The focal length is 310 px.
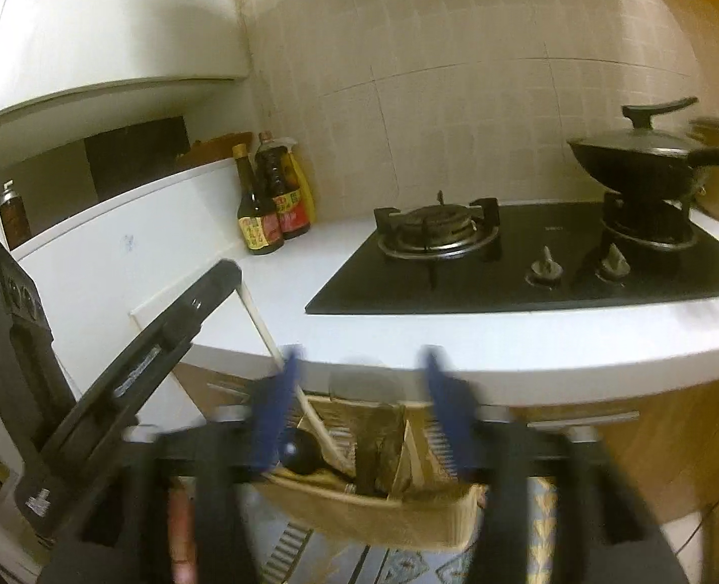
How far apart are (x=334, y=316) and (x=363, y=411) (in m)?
0.193

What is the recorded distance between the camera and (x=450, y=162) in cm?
71.3

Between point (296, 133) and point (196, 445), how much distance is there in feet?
2.966

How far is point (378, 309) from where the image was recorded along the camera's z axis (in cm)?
37.7

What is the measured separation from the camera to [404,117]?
689mm

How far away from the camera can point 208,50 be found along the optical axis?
0.568m

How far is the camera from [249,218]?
2.216 ft

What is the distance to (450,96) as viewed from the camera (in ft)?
2.046

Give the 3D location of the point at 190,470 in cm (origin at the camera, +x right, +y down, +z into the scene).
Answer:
(-4.3, 4.6, 6.0)

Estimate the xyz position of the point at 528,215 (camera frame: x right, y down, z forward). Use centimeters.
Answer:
(34.2, -15.2, 54.9)

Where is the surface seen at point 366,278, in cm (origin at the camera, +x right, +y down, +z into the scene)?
(1.0, -2.1, 46.2)

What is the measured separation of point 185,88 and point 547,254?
911 mm

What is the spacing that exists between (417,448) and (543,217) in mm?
523

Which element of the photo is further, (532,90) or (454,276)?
(532,90)

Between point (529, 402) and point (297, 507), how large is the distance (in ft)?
0.740

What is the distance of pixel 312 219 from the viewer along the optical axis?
87.3cm

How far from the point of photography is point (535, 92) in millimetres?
539

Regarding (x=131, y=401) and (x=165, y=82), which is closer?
(x=131, y=401)

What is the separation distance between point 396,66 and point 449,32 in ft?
0.548

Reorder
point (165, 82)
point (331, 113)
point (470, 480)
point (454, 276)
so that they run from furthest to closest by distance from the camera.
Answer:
point (331, 113), point (165, 82), point (454, 276), point (470, 480)

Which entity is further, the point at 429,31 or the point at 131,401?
the point at 429,31

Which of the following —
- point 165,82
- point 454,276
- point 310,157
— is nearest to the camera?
point 454,276

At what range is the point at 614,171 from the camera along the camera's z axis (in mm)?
331
